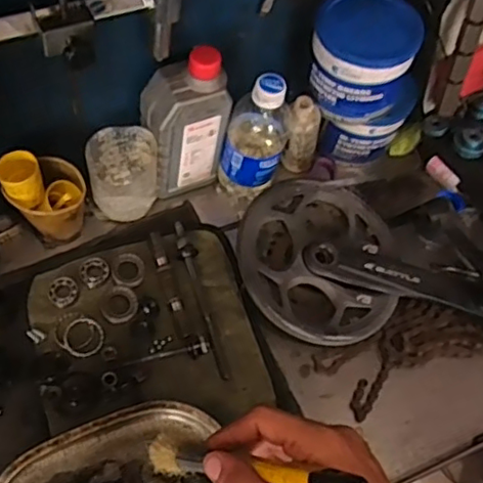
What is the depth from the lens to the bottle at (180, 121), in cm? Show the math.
Edges: (175, 62), (203, 185)
True size across the line of sight ≈ 13.1 cm
Apparent size = √((203 − 175)² + (185 − 62)²) = 126 px
Focal length ≈ 620 px
Depth = focal length × true size ÷ apparent size = 620 × 13.1 ÷ 126 = 64.5 cm
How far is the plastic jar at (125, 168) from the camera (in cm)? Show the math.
Edges: (120, 126), (120, 222)
True size across the line of sight ≈ 10.2 cm
Apparent size = 222 − 126 = 96 px
Depth = focal length × true size ÷ apparent size = 620 × 10.2 ÷ 96 = 65.9 cm
